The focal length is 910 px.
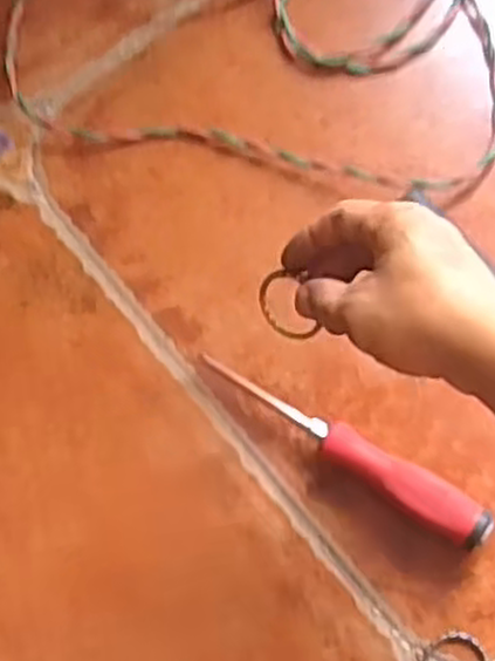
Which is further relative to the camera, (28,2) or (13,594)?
(28,2)

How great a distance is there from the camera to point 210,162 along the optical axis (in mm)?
639

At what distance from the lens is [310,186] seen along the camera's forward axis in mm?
628

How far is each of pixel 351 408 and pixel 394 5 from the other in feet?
0.980

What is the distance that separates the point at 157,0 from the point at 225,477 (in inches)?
13.85

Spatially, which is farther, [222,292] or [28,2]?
[28,2]

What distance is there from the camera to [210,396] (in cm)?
59.7

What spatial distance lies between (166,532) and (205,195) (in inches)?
9.08

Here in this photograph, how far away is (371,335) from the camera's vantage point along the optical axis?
405mm

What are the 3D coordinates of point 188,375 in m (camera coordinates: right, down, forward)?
(-0.038, 0.030, 0.602)

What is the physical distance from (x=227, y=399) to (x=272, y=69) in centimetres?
23.9

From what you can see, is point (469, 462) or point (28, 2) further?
point (28, 2)

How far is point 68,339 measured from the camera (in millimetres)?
614

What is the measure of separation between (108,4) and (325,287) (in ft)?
1.170

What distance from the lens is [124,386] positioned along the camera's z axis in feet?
1.969

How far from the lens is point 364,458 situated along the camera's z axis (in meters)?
0.547

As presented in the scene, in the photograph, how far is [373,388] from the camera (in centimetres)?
58.4

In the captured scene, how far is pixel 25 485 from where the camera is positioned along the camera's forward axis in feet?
1.914

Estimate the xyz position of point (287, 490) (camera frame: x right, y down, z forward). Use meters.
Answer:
(0.026, 0.102, 0.577)

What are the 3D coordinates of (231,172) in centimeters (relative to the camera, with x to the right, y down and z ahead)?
(-1.1, -10.9, 63.8)

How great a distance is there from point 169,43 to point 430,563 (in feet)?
1.330
